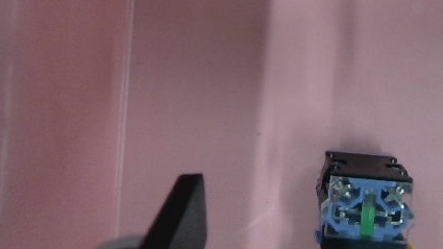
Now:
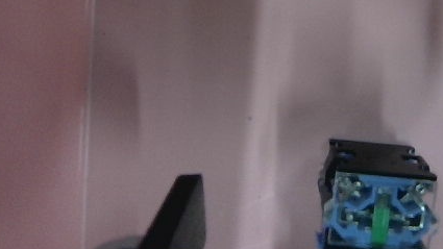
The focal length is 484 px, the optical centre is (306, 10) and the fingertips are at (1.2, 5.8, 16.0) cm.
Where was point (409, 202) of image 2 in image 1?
[391, 201]
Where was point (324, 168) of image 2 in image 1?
[321, 175]
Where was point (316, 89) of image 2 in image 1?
[314, 109]
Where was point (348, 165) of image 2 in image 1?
[340, 170]
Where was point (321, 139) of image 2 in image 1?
[319, 151]
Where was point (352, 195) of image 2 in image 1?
[344, 195]
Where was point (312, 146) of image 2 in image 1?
[311, 157]
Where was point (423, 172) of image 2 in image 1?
[402, 176]
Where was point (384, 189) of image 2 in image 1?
[370, 190]
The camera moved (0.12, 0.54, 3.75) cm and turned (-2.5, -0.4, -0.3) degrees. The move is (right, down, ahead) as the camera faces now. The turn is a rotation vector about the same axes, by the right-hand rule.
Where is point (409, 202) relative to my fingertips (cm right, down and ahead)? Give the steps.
Same point in image 1: (391, 201)
Lens distortion: small
With the camera's turn undone = (391, 201) rotated by (2.5, 0.4, 0.3) degrees = (392, 178)
Disparity in y = 178 - 202 = -24 px
Pixels from centre = 178 - 10 = 168 px
Depth = (focal length * move down - pixels from centre * move ahead) / disparity = (484 * 0.54 - 168 * 3.75) / (-24) = (261.36 - 630) / (-24) = -368.64 / (-24) = 15.4 cm
Right of the camera = (x - centre x) * depth / focal length = (409 - 306) * 15.4 / 484 = 3.3 cm
Down from the camera = (y - centre y) * depth / focal length = (202 - 10) * 15.4 / 484 = 6.1 cm
From the fingertips = (right, down, depth) - fingertips = (3.3, 6.1, 15.4) - (1.2, 5.8, 16.0) = (2.1, 0.3, -0.6) cm
Would closing now pinch that exact spot? maybe
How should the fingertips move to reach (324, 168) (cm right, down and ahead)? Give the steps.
Same point in image 1: (321, 175)
Lens distortion: small
With the camera's turn undone = (321, 175) rotated by (2.5, 0.4, 0.3) degrees = (323, 152)
Disparity in y = 152 - 168 = -16 px
Pixels from centre = 152 - 10 = 142 px
Depth = (focal length * move down - pixels from centre * move ahead) / disparity = (484 * 0.54 - 142 * 3.75) / (-16) = (261.36 - 532.5) / (-16) = -271.14 / (-16) = 16.9 cm
Right of the camera = (x - centre x) * depth / focal length = (324 - 306) * 16.9 / 484 = 0.6 cm
Down from the camera = (y - centre y) * depth / focal length = (168 - 10) * 16.9 / 484 = 5.5 cm
From the fingertips = (right, down, depth) - fingertips = (0.6, 5.5, 16.9) - (1.2, 5.8, 16.0) = (-0.6, -0.3, 0.9) cm
Would closing now pinch that exact spot? maybe
